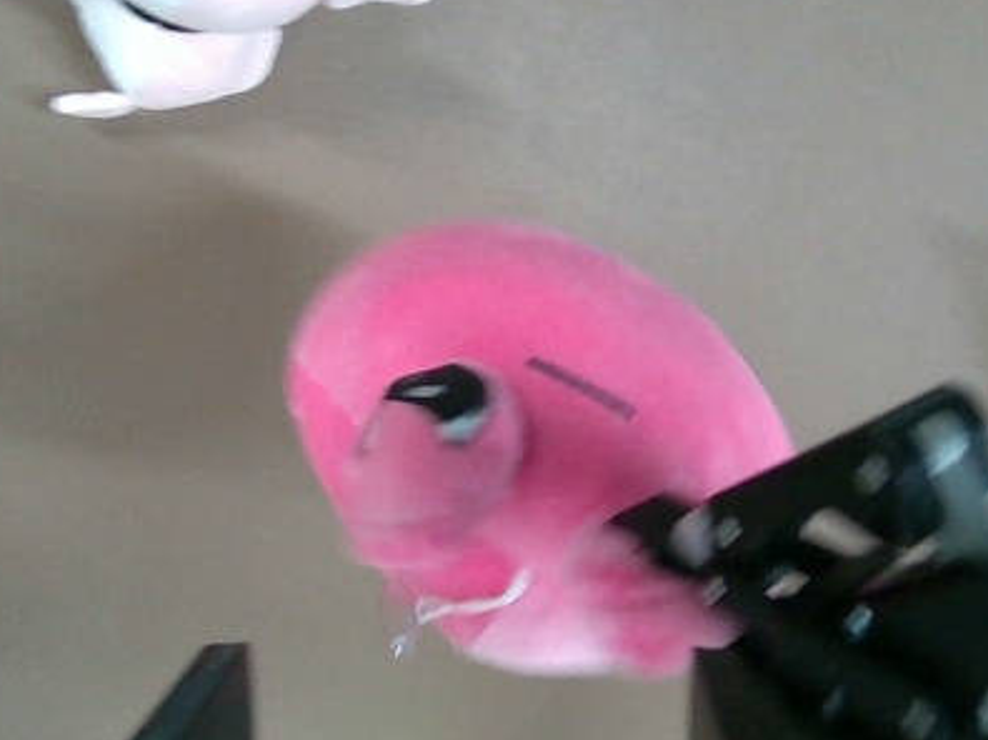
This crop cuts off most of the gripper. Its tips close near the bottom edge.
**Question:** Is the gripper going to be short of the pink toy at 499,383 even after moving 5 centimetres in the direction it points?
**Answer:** yes

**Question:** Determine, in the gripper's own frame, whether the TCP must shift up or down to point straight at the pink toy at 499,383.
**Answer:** up

